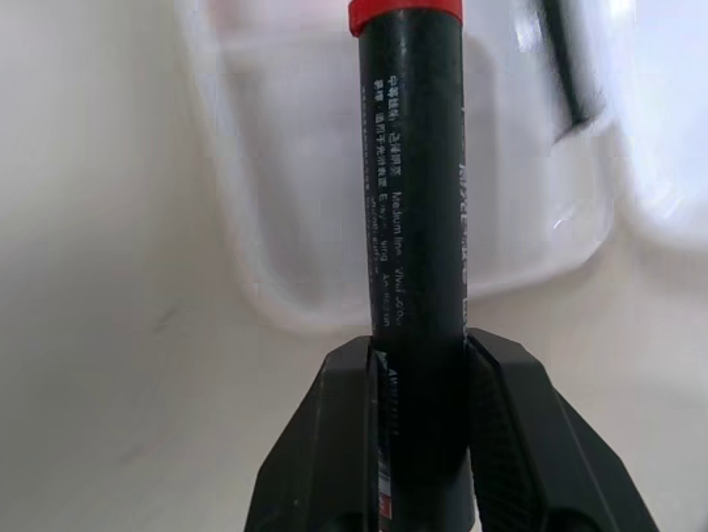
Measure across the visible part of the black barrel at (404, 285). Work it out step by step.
Physical size ≈ 1.7 cm
Endpoints: (370, 287), (466, 284)
Apparent size = √((466 - 370)² + (287 - 284)²) = 96 px
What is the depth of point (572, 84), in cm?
13.2
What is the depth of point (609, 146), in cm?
13.2
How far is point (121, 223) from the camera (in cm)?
12.2
